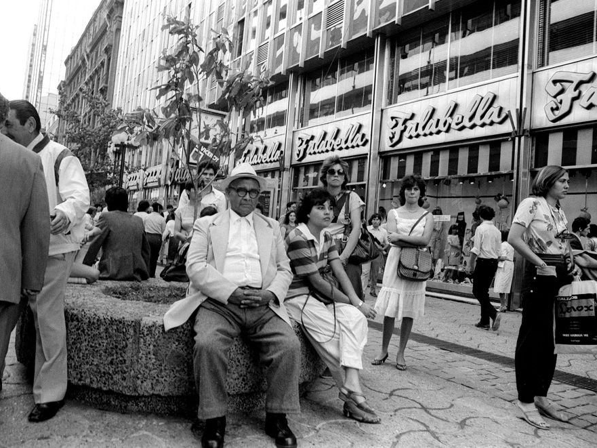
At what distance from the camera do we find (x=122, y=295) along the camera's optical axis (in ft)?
13.5

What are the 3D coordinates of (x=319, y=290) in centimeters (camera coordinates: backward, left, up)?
(-370, -16, -49)

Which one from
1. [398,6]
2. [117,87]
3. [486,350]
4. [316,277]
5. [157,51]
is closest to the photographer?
[316,277]

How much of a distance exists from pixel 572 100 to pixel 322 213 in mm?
9364

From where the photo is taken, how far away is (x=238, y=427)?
317 cm

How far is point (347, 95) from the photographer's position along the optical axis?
57.7 feet

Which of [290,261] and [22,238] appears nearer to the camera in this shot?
[22,238]

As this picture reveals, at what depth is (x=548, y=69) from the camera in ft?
37.4

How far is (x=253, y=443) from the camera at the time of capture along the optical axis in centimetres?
295

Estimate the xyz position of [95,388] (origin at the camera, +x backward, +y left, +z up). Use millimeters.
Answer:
(-3182, 1310, -1057)

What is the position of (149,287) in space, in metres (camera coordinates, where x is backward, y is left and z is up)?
(-4.89, 1.47, -0.62)

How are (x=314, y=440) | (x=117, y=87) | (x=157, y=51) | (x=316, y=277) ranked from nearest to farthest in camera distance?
(x=314, y=440), (x=316, y=277), (x=157, y=51), (x=117, y=87)

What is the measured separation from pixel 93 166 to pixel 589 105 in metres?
18.9

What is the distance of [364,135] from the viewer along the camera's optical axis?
16382mm

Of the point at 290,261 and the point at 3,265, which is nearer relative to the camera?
the point at 3,265

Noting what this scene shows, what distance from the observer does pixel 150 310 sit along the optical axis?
10.9 feet

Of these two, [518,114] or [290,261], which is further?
[518,114]

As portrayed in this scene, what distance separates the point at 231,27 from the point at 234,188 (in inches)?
914

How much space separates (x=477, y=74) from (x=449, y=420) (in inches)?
459

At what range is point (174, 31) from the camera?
14.5 feet

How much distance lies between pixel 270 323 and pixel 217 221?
801 mm

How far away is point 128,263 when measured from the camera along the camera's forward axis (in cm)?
540

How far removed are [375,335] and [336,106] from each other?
1269 cm
